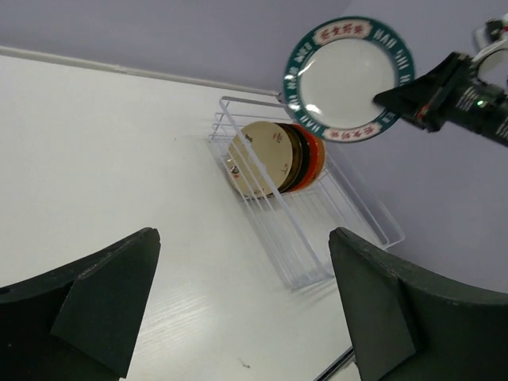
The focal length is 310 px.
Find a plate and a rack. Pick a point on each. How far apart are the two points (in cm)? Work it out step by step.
Plate: pixel (352, 59), depth ≈ 48.7 cm
Rack: pixel (311, 206), depth ≈ 75.2 cm
Difference in the image plane ≈ 24.3 cm
Depth difference = 75.2 - 48.7 = 26.5 cm
Straight-line distance = √(difference in the image plane² + depth difference²) = √(24.3² + 26.5²) = 36.0 cm
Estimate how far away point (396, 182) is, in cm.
83.0
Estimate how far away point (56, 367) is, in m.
0.075
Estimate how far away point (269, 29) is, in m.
0.814
